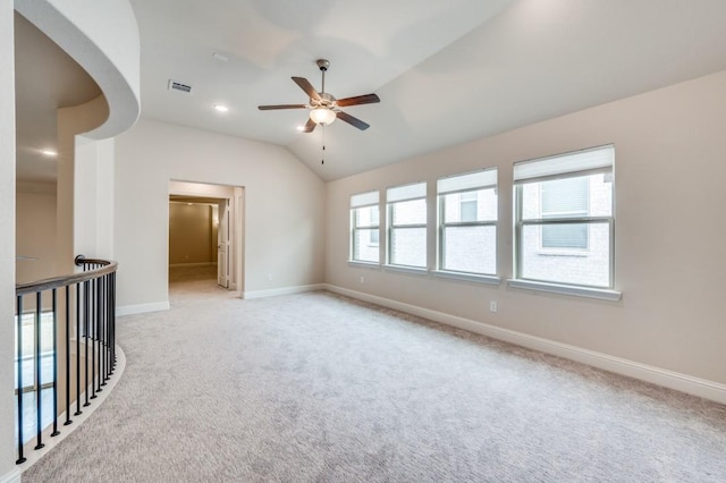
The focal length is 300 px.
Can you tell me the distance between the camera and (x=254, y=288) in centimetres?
600

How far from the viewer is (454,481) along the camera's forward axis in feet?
5.21

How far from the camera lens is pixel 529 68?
2.93m

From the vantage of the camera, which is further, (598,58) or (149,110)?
(149,110)

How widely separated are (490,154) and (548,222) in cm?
111

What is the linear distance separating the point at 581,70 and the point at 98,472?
4509mm

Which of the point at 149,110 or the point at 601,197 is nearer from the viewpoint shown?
the point at 601,197

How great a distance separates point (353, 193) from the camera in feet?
20.5

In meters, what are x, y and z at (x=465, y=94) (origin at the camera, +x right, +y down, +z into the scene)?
(1.18, -1.69, 3.48)

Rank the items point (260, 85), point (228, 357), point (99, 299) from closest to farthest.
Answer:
point (99, 299) < point (228, 357) < point (260, 85)

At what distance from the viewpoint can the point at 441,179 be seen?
177 inches

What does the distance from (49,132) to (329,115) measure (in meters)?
4.33

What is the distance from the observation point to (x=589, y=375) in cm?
279

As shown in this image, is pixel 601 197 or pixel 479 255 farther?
pixel 479 255

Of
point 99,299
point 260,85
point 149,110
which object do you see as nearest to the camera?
point 99,299

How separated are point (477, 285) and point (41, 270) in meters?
10.1

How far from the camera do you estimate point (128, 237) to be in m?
4.78

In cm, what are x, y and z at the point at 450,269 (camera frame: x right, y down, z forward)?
(130, 41, 447)

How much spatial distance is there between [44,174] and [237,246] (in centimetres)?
435

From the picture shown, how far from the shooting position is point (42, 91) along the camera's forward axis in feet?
10.5

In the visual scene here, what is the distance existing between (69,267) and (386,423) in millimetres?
3984

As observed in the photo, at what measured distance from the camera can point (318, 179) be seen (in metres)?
6.93

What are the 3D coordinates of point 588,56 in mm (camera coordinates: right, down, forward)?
(1951, -1607, 2627)
